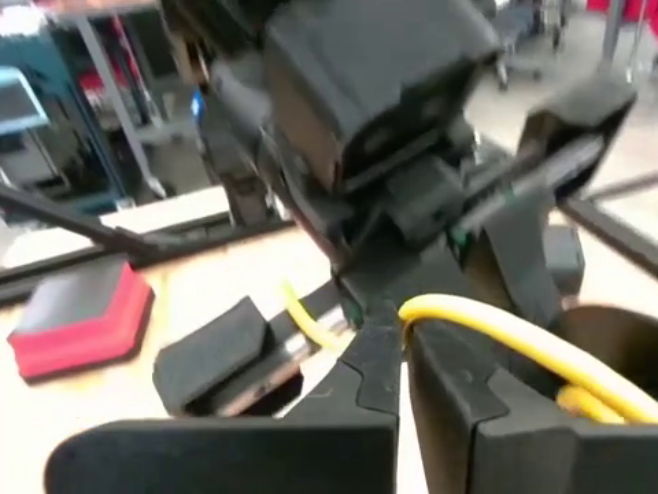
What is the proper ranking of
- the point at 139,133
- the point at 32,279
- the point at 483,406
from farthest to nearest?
the point at 139,133, the point at 32,279, the point at 483,406

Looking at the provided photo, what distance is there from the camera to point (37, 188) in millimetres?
2359

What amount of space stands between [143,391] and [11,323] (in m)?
0.238

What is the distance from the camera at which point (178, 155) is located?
2797 millimetres

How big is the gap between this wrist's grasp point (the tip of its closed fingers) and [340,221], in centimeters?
4.3

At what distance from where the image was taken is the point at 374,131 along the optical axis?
102mm

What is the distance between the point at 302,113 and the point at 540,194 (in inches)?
3.00

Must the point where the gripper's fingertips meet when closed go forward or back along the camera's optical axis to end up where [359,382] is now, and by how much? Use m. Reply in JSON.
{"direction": "back", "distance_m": 0.040}

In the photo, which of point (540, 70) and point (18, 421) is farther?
point (540, 70)

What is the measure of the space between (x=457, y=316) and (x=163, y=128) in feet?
8.574

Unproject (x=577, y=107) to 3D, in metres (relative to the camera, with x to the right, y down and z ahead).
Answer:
(0.083, -0.047, 0.142)

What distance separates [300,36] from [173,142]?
311.0cm

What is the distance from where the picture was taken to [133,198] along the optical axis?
95.00 inches

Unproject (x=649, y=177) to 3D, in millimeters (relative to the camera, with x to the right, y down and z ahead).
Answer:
(1455, -316, 1898)

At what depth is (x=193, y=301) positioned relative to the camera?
0.515 meters

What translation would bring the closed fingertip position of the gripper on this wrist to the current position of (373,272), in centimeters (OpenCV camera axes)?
(-0.5, -1.1, 2.6)

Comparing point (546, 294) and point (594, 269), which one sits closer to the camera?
point (546, 294)

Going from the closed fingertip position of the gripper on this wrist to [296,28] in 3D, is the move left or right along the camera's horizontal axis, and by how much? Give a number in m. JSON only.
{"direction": "left", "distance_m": 0.026}

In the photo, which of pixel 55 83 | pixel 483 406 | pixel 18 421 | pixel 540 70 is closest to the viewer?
pixel 483 406

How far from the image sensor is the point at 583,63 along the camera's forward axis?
322.8 centimetres

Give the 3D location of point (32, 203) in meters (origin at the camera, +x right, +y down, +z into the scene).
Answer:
(-0.327, -0.048, 0.515)

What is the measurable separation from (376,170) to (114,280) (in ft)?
1.408

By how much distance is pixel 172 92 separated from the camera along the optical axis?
3.047 metres

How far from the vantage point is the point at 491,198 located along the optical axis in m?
0.140

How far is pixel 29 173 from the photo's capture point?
2.326 meters

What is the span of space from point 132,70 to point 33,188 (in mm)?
900

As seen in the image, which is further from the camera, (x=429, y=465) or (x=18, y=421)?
(x=18, y=421)
